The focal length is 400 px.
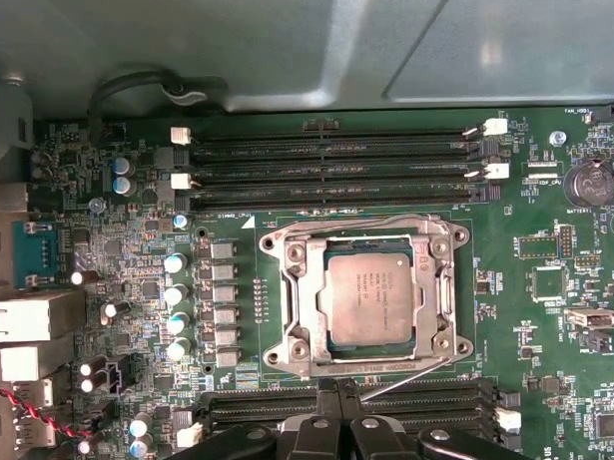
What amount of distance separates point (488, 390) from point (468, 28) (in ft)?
0.507

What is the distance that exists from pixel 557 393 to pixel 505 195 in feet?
0.341

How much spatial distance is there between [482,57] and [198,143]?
12.5 cm

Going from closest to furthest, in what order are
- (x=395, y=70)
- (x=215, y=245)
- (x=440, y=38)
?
(x=440, y=38)
(x=395, y=70)
(x=215, y=245)

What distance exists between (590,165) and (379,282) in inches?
4.69

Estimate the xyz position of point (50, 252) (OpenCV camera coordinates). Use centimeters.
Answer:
(-12.2, 1.1, 18.6)

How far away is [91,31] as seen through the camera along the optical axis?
120mm

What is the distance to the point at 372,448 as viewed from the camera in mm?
89

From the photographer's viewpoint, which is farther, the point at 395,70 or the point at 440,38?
the point at 395,70

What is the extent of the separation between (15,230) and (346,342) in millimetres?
160

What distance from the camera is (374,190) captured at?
19.2 centimetres

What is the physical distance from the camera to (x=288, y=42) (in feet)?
0.438

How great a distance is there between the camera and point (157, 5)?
0.361ft

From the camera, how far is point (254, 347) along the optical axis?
19.2 cm

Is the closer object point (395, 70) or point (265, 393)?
point (395, 70)

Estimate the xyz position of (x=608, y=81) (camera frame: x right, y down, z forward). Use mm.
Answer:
(132, -65, 172)

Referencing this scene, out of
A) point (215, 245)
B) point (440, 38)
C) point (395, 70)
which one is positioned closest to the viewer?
point (440, 38)

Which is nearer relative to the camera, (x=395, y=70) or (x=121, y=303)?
(x=395, y=70)

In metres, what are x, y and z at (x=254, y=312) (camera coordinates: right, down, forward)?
(-0.026, 0.040, 0.192)

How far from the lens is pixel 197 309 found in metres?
0.191

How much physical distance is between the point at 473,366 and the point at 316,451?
13.7cm

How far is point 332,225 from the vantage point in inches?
7.55

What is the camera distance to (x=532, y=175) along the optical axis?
197 millimetres
